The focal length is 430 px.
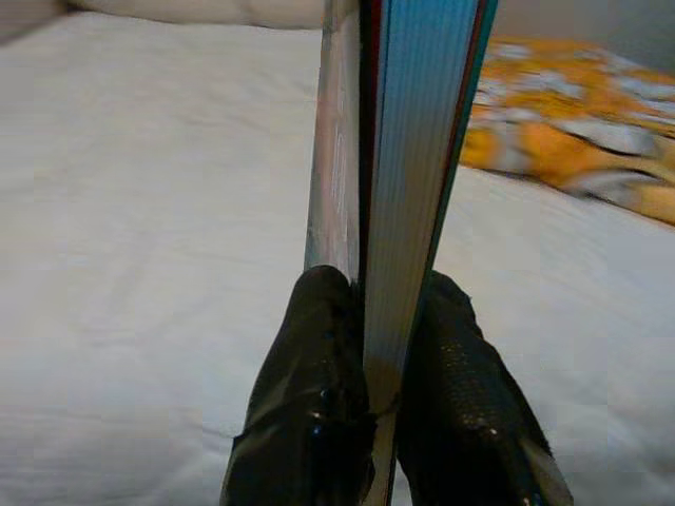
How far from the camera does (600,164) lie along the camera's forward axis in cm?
53.8

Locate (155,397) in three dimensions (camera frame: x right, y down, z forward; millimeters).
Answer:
(-130, 106, 304)

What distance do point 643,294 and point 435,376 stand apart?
1.555ft

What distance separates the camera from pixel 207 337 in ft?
1.098

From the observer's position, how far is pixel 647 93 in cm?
96.5

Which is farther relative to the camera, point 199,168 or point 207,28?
point 207,28

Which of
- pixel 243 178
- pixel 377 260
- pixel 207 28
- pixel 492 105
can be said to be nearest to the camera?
pixel 377 260

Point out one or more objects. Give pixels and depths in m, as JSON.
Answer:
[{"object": "book", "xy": [405, 158], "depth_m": 0.056}]

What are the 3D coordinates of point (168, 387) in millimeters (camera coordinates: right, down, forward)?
(-123, 100, 308)

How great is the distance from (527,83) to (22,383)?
991mm

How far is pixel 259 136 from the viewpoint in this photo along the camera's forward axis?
0.608m

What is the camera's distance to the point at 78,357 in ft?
1.017

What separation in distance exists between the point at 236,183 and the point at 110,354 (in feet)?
0.820

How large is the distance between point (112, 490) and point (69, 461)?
35 mm

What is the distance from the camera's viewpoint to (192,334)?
1.100 ft

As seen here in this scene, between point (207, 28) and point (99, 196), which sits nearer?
point (99, 196)

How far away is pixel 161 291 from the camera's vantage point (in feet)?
1.184

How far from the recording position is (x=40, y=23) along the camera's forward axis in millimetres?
916
